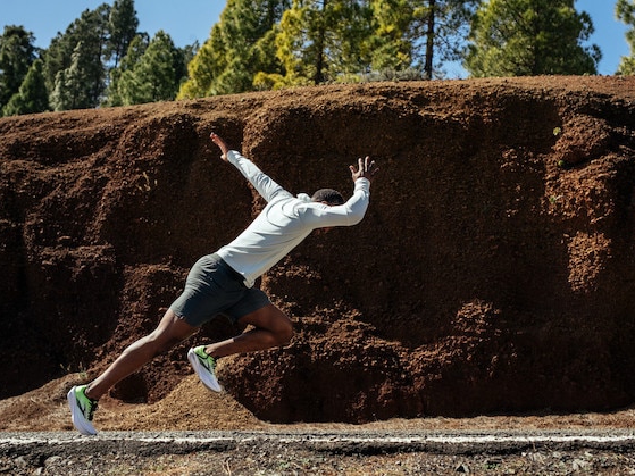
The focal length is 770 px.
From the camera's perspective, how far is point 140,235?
37.7 feet

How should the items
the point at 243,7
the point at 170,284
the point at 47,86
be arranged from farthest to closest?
the point at 47,86 → the point at 243,7 → the point at 170,284

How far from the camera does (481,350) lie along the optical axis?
985cm

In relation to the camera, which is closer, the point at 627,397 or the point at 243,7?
the point at 627,397

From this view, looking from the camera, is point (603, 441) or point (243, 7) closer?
point (603, 441)

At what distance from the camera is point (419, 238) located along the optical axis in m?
10.8

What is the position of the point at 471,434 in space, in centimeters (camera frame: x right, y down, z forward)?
(110, 140, 545)

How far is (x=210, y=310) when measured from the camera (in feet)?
19.4

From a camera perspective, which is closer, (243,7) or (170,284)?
(170,284)

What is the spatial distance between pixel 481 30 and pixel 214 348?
71.4 feet

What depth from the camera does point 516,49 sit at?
23920 mm

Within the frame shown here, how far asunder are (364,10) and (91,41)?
4018 centimetres

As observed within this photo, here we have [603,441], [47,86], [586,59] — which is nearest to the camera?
[603,441]

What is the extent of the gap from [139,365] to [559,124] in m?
7.65

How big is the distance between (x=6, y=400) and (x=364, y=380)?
5003 millimetres

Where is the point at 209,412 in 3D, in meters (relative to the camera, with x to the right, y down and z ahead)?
(-1.31, 2.13, 9.34)

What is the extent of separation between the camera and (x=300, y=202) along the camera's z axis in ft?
20.1

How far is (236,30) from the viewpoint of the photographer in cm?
3256

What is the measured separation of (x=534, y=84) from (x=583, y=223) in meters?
2.46

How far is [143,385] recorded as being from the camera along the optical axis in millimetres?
10378

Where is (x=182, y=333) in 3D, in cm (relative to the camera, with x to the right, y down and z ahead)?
(-104, 73, 587)

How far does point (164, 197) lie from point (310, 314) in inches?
120

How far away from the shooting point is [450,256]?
34.7 feet
